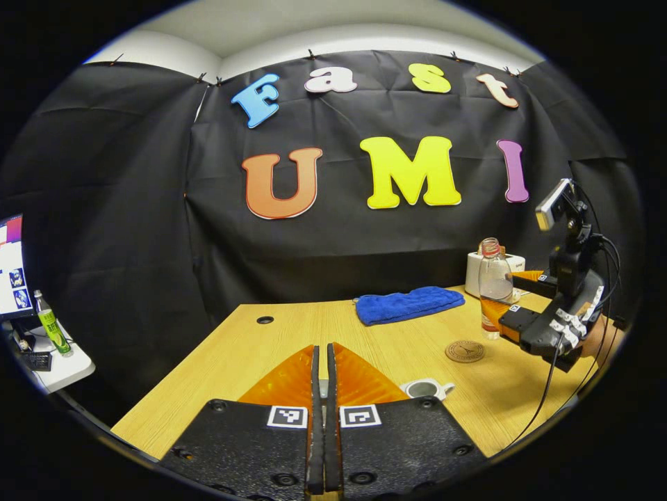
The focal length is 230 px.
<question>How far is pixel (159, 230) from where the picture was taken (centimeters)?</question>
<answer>About 59.3 cm.</answer>
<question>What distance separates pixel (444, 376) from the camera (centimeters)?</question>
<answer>About 30.2 cm.</answer>
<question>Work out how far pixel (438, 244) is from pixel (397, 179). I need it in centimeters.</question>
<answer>About 28.5 cm.</answer>
